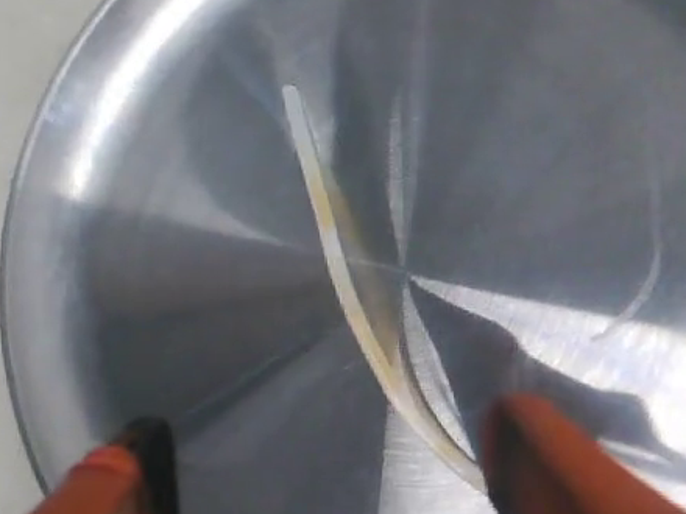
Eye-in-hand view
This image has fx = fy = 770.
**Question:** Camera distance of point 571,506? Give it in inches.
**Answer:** It's about 3.4 in away.

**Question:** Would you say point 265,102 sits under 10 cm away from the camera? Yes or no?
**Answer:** no

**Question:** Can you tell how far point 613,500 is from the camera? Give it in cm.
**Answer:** Somewhere near 8.7 cm.

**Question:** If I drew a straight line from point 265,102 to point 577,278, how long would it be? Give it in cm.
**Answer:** About 11.1 cm, straight-line.

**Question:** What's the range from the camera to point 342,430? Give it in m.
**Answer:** I'd say 0.233 m.

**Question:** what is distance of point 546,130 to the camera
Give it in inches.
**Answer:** Roughly 8.9 in.

